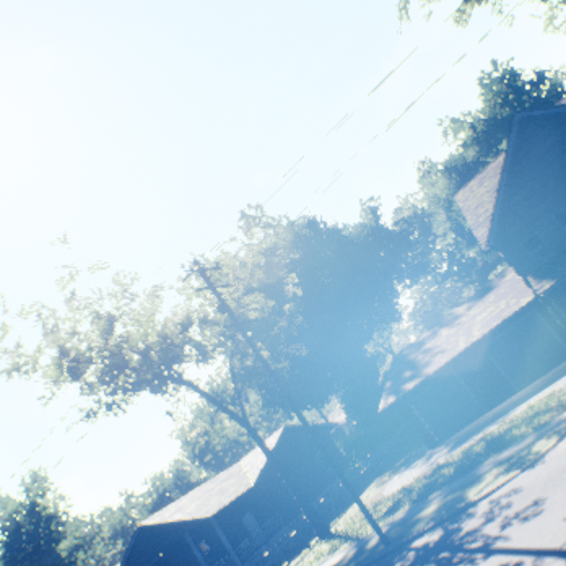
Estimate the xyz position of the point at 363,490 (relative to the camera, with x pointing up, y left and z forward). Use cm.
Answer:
(-1347, -539, 3338)

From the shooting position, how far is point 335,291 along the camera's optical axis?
55.3 metres

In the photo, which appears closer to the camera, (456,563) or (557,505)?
(557,505)

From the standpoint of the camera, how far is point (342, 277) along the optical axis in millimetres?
59766

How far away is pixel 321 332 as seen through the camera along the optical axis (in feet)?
176

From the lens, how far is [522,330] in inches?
1021

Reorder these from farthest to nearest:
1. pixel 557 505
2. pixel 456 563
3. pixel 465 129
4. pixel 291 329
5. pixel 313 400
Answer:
pixel 465 129 > pixel 313 400 > pixel 291 329 > pixel 456 563 > pixel 557 505

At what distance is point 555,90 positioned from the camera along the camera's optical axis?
6234 centimetres

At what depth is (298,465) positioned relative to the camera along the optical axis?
3919 cm

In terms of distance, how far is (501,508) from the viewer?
1268cm

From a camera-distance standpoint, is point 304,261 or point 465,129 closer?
point 304,261

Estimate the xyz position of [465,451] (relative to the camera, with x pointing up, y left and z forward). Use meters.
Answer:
(-7.28, -7.99, 21.74)

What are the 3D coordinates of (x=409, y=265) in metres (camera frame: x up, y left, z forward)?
(2.13, -16.00, 63.59)

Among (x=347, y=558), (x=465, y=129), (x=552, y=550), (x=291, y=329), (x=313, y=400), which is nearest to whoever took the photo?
(x=552, y=550)

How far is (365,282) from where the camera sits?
61.1 metres

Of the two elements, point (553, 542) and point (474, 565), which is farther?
point (474, 565)

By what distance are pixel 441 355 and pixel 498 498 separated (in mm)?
14991

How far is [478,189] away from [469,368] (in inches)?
424

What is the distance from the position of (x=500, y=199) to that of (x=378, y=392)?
36294 mm

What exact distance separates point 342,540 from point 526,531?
14516 millimetres

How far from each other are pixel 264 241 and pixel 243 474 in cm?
2666

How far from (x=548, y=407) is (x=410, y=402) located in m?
11.6

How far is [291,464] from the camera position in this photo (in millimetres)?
38871
